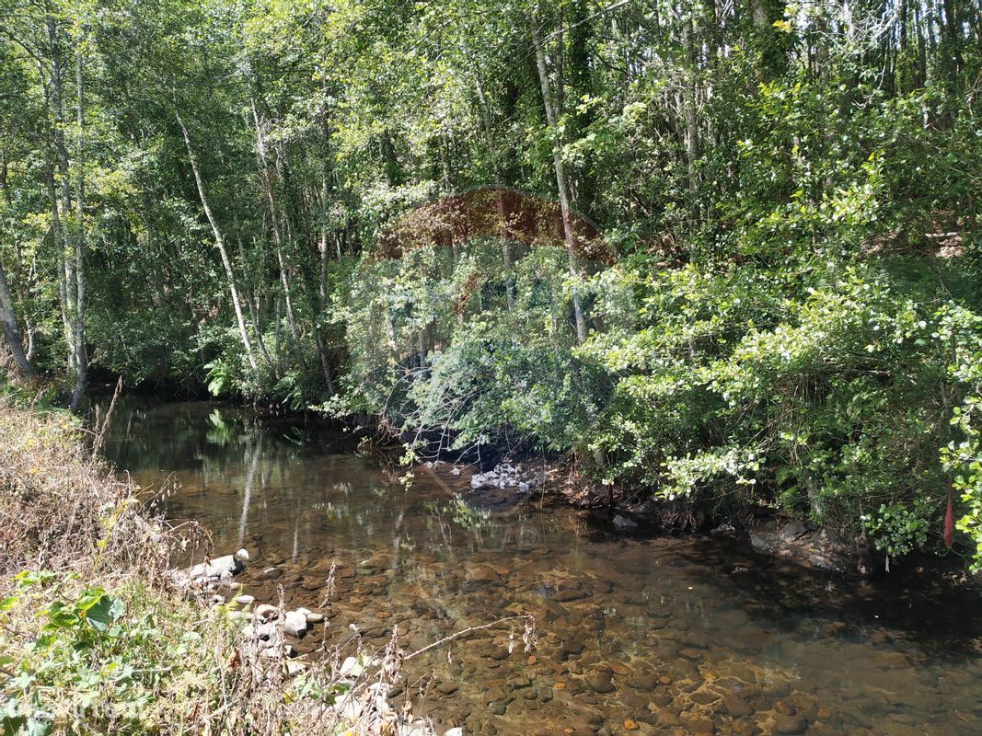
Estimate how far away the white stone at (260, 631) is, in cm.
634.8
